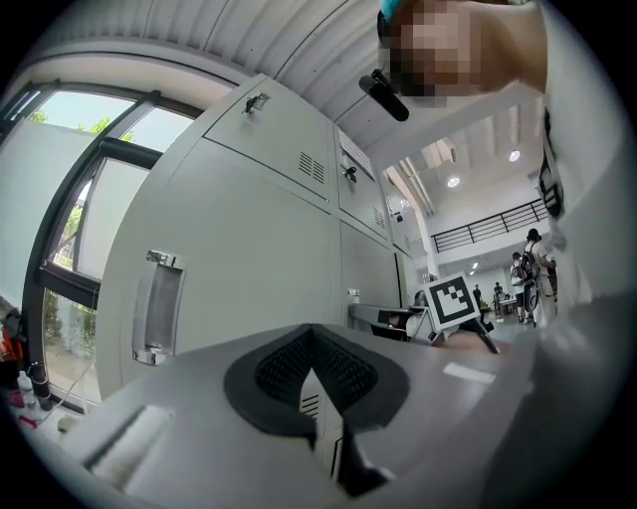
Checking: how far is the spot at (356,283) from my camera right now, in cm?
About 30.0 cm.
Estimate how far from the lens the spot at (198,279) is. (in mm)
About 129 mm.
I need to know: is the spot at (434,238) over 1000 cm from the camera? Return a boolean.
False
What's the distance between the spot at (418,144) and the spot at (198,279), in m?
About 1.998 m.
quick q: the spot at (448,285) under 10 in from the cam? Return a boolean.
True
